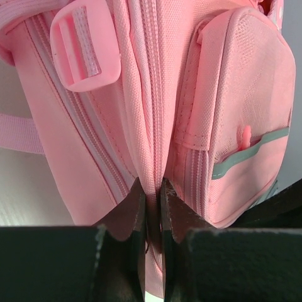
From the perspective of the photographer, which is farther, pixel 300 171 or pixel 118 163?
pixel 300 171

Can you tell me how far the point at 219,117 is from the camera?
0.444ft

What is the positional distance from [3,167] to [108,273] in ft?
0.65

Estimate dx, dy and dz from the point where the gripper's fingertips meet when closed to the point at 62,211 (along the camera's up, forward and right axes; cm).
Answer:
(-3.9, 9.7, -9.0)

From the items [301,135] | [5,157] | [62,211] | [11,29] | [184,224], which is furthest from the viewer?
[301,135]

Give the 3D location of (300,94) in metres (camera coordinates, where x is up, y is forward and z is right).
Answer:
(0.163, 0.700, 0.432)

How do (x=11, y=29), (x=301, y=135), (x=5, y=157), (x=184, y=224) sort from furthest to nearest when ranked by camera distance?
(x=301, y=135) → (x=5, y=157) → (x=11, y=29) → (x=184, y=224)

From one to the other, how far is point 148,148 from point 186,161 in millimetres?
40

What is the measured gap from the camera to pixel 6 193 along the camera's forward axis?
0.21 metres

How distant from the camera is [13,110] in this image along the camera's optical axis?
19.9 centimetres

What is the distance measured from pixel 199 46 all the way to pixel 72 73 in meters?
0.07

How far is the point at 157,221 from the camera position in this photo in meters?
0.12

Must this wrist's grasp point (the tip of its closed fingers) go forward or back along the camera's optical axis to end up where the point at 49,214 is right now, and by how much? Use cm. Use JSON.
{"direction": "forward", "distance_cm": 8.8}

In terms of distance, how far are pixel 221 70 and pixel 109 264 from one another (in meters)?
0.12

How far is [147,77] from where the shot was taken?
0.11 metres

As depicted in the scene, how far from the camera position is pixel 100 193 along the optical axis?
154mm

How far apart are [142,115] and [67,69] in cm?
4.1

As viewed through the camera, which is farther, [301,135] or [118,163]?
[301,135]

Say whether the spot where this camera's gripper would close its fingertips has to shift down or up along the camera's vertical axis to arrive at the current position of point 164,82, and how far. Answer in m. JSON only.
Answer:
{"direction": "up", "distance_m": 0.052}

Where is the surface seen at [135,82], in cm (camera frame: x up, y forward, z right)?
(2.8, 10.4, -0.7)

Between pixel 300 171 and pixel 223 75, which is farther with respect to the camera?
pixel 300 171

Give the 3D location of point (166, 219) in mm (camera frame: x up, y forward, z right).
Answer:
(-24, 84, 5)

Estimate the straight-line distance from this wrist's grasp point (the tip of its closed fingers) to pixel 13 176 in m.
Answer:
0.14

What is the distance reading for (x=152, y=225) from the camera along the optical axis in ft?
0.40

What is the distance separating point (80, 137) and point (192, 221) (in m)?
0.09

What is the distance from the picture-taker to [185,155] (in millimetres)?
143

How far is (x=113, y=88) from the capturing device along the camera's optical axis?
0.12m
